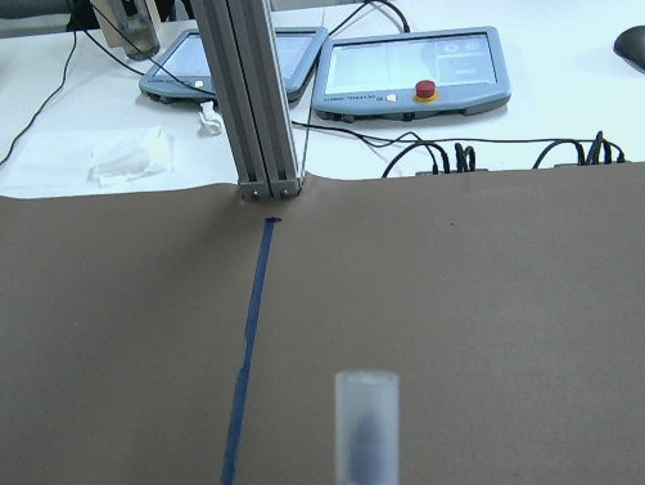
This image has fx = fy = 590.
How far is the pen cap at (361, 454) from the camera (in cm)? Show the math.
True size ~ 1.4 cm
Opposite edges: (335, 454), (397, 454)
Size in pixels = 397 - 335 = 62 px
Depth = focal length * true size / size in pixels = 590 * 1.4 / 62 = 13.3 cm
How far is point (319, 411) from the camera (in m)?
0.46
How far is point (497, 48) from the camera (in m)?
0.95
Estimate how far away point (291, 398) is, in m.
0.47
